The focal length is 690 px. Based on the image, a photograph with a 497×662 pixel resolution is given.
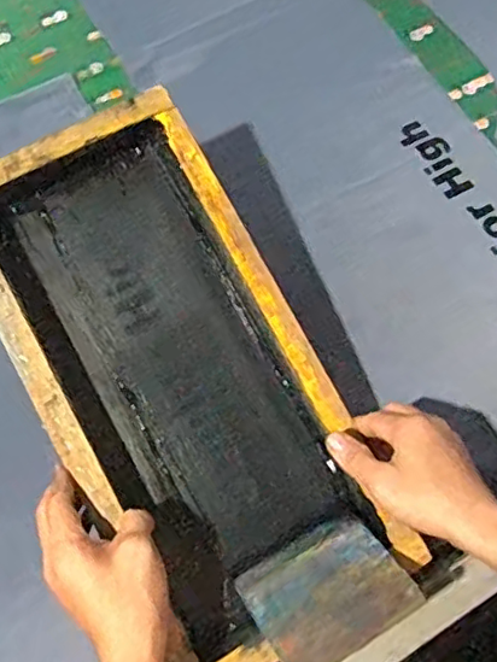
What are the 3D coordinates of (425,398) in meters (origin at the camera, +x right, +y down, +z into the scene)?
(0.168, 0.064, 0.663)

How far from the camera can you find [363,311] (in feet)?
2.300

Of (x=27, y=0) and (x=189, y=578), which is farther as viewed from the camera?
(x=27, y=0)

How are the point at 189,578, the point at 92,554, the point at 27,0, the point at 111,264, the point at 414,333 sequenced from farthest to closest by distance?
the point at 27,0
the point at 414,333
the point at 111,264
the point at 189,578
the point at 92,554

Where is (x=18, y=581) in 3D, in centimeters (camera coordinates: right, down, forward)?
(-20.1, 21.9, 60.0)

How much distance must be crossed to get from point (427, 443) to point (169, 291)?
9.84 inches

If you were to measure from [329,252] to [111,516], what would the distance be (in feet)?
1.177

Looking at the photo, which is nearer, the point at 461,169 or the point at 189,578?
the point at 189,578

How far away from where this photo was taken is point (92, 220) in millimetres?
601

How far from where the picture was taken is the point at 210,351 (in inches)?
23.25

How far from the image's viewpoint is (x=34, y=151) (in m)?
0.557

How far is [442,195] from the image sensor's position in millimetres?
766

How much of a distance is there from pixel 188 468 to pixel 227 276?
0.552 feet

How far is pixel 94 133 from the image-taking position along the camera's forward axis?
1.862ft

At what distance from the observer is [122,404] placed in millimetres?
572

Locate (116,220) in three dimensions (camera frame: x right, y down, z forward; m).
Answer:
(-0.118, -0.099, 0.604)

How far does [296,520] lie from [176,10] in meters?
0.654

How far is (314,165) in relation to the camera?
781 millimetres

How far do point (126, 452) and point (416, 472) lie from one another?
0.232 m

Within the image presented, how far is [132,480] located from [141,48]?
1.799ft

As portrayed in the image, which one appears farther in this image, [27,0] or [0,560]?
[27,0]

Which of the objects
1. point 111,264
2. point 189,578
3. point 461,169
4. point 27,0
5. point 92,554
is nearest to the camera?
point 92,554

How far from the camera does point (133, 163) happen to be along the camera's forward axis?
61.0 centimetres
